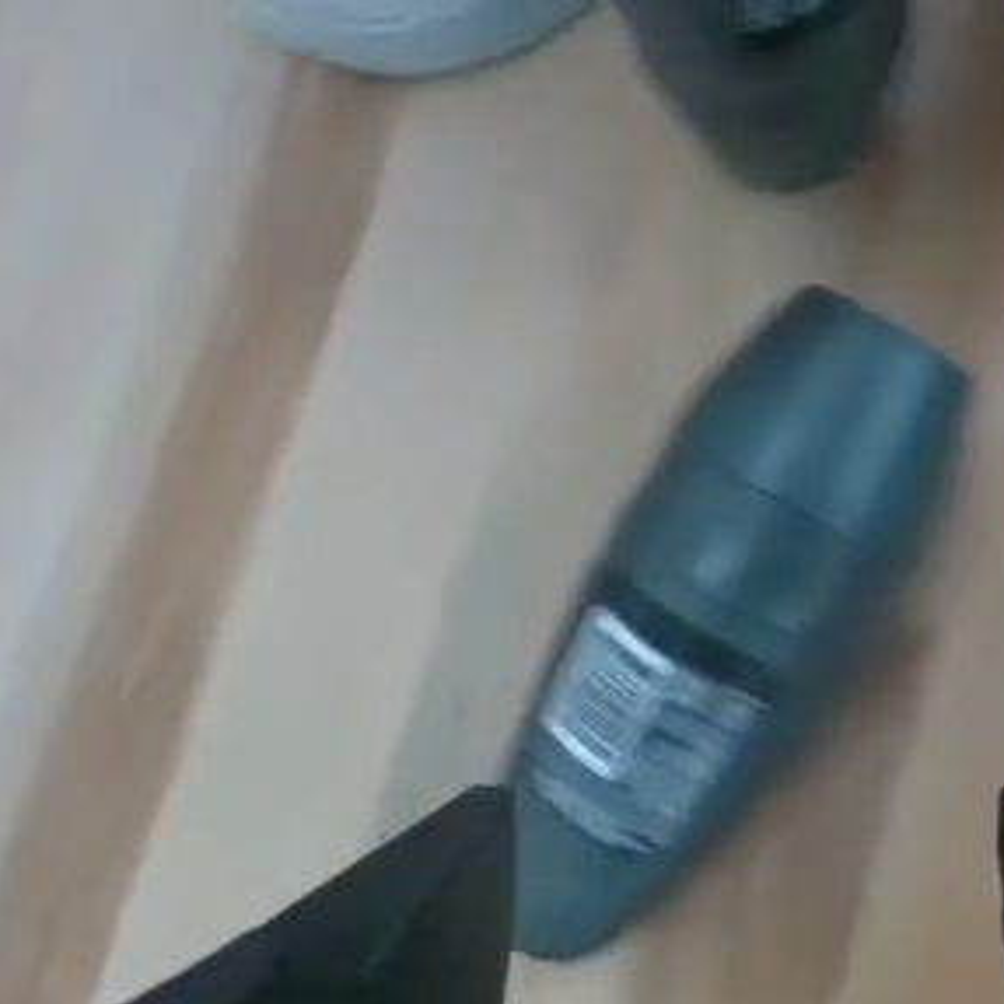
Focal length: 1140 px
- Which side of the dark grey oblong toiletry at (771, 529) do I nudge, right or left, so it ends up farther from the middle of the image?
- Left
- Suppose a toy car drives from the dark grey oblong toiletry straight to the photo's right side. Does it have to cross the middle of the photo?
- No
